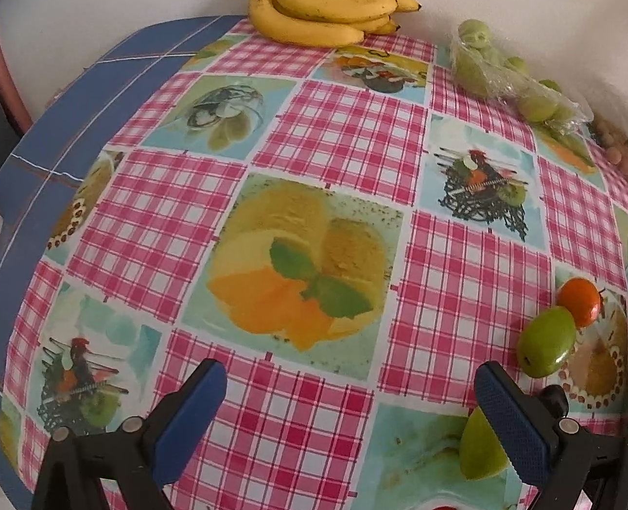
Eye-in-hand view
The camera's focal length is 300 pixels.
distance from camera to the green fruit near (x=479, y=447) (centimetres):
11
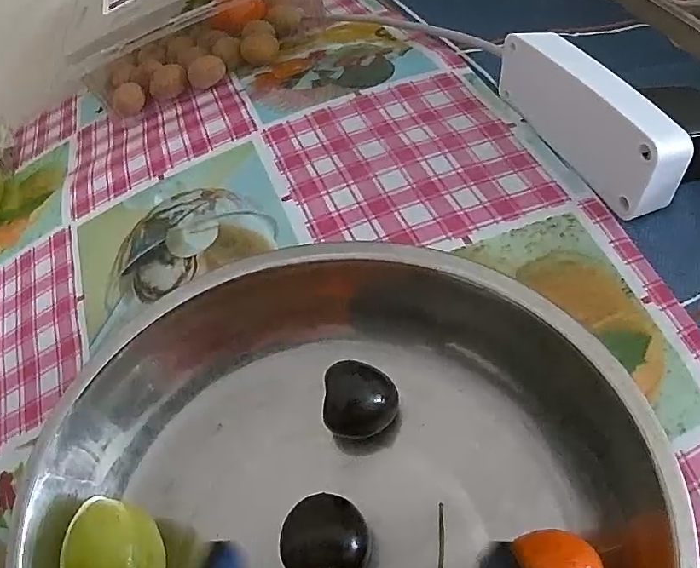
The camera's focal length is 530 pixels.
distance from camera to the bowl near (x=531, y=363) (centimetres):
17
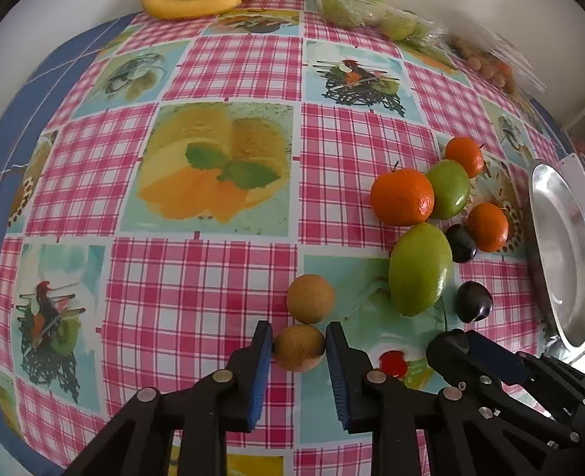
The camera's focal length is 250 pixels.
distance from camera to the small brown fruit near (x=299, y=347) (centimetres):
11
